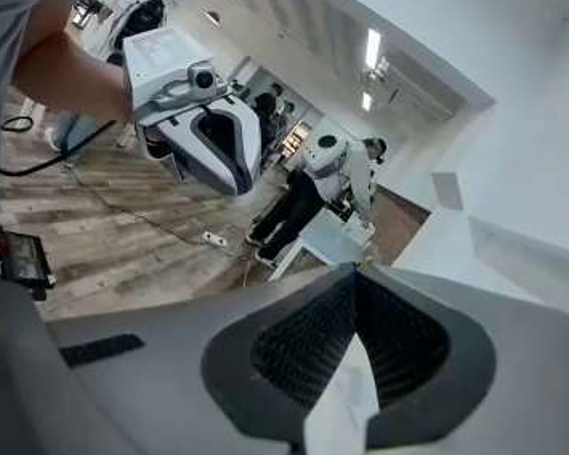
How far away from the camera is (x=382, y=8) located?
35.35 inches

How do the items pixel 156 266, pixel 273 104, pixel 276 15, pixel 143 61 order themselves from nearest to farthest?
pixel 143 61 < pixel 156 266 < pixel 273 104 < pixel 276 15

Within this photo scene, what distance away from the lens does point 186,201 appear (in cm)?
265.7

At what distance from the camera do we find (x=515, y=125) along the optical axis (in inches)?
32.65

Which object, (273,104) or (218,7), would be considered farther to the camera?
(218,7)

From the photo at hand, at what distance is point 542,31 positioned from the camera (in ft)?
2.022

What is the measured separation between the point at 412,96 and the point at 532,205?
3018 millimetres

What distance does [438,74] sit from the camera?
3.405ft

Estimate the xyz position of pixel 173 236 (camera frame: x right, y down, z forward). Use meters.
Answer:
(-0.924, 0.100, 2.112)

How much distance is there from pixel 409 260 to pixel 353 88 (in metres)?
4.749

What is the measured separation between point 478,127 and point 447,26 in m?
0.630

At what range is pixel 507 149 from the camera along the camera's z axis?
866mm

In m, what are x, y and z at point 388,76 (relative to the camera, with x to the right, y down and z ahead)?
(1.415, -2.124, 2.760)

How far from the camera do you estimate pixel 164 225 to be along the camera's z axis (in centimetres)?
213.1

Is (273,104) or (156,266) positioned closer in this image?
(156,266)

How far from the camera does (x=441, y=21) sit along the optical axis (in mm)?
824

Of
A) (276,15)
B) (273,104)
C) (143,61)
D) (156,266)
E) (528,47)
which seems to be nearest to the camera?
(143,61)

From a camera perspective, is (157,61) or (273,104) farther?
(273,104)

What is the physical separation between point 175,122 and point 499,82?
5.023 feet

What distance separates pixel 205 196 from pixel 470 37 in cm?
302.4

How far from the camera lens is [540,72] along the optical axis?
2.316 ft

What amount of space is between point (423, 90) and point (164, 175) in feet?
10.902

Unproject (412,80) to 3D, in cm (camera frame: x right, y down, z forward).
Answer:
(158.2, -182.9, 239.3)
